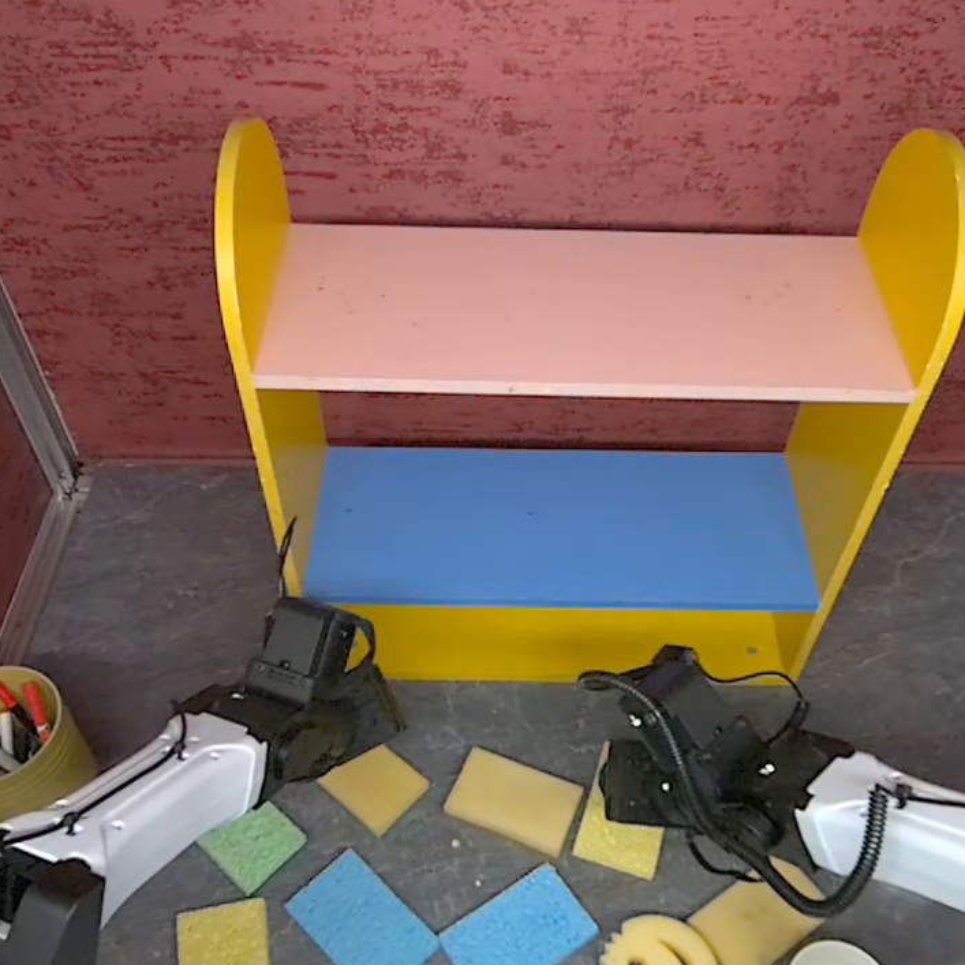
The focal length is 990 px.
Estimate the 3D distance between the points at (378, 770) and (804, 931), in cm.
41.1
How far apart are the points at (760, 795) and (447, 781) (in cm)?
39.9
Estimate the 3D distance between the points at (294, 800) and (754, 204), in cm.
74.3
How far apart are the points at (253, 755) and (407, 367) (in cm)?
30.3
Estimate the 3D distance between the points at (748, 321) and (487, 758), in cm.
47.2
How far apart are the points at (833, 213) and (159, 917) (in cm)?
93.1
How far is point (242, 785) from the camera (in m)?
0.621
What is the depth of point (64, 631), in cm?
107.6
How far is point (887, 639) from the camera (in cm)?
108.4
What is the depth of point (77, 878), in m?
0.456
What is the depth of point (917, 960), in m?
0.865
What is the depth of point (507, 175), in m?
0.962
